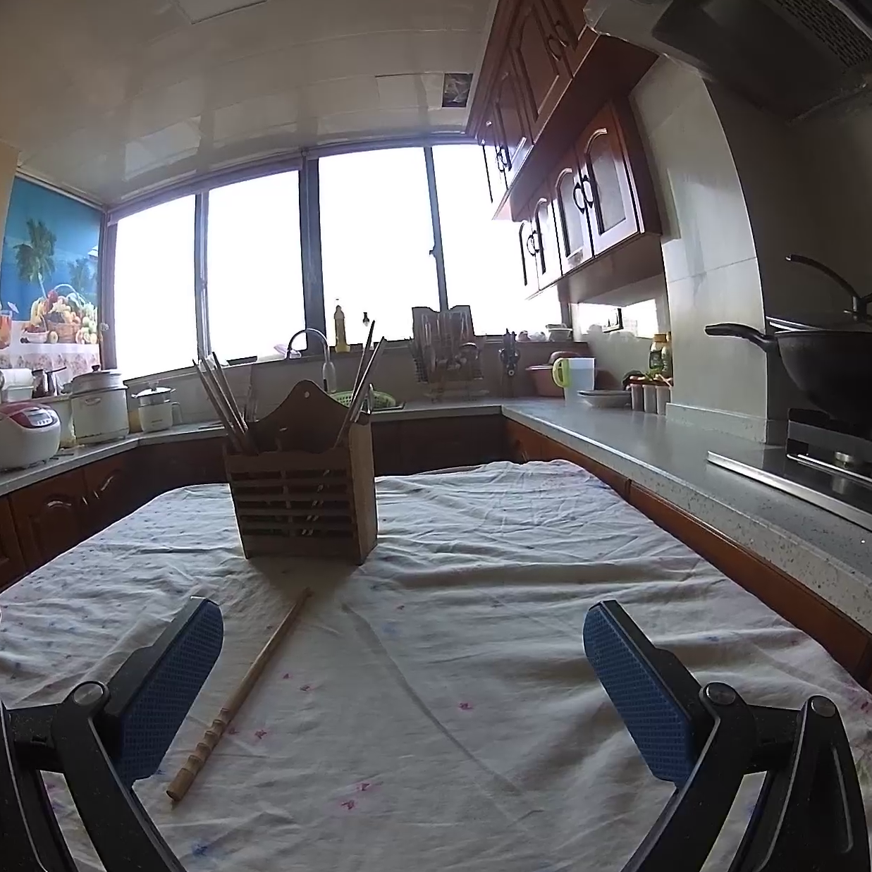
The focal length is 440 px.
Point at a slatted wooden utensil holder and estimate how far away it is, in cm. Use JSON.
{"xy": [303, 498], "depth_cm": 42.6}
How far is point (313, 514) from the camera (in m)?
0.429
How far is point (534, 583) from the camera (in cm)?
35.3
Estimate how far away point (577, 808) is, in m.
0.136
